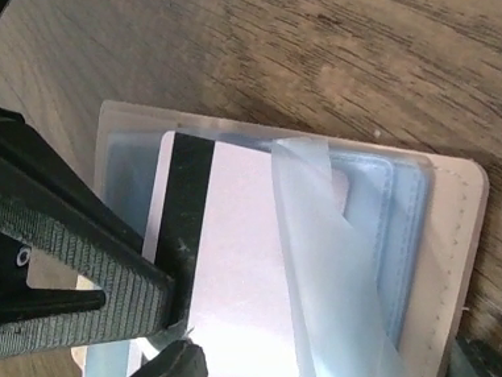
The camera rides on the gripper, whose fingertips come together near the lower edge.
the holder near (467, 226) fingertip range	38 millimetres
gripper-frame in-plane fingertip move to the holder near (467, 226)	26 millimetres to the right / 23 millimetres up
